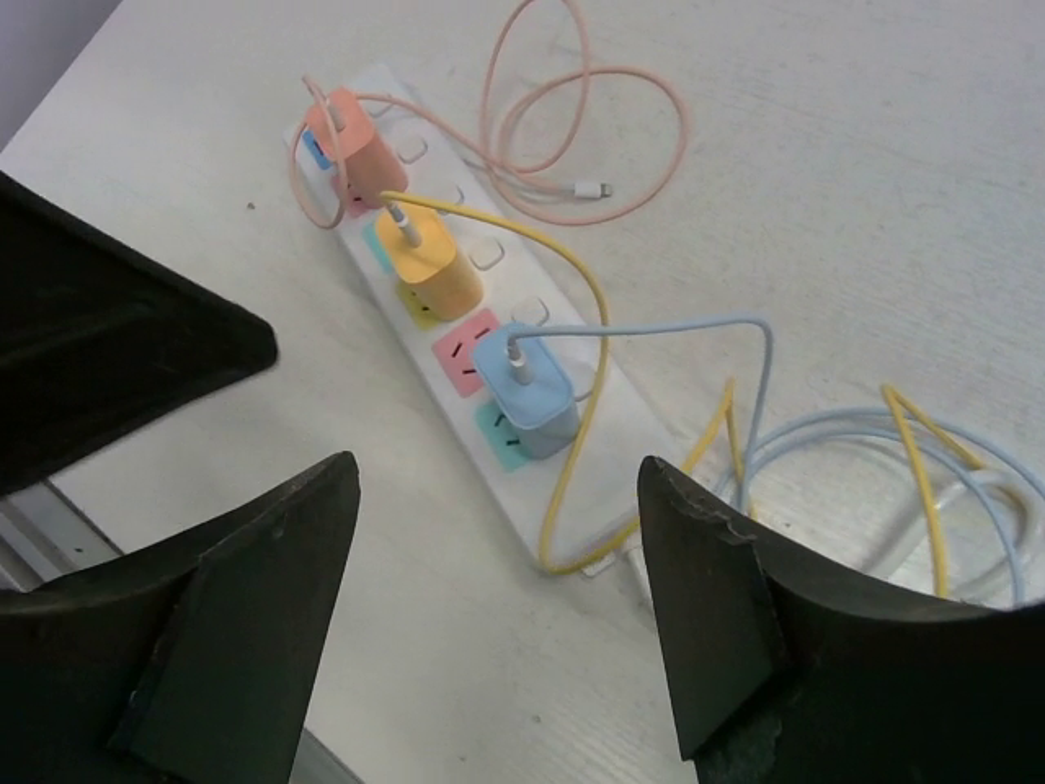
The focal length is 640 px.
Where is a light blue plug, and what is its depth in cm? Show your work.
Pixel: (539, 407)
Edges: (501, 405), (563, 369)
Span in pixels = sqrt((563 - 501)^2 + (405 - 369)^2) = 72 px
Physical span ≈ 2.7 cm
Depth = focal length * physical span / span in pixels = 640 * 2.7 / 72 = 24.0 cm
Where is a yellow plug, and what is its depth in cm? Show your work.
Pixel: (433, 268)
Edges: (400, 279), (455, 242)
Span in pixels = sqrt((455 - 400)^2 + (279 - 242)^2) = 66 px
Physical span ≈ 2.8 cm
Depth = focal length * physical span / span in pixels = 640 * 2.8 / 66 = 27.2 cm
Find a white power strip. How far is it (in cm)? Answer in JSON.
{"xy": [626, 433], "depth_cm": 27.0}
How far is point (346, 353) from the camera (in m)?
0.35
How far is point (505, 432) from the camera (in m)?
0.28
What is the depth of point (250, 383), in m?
0.37
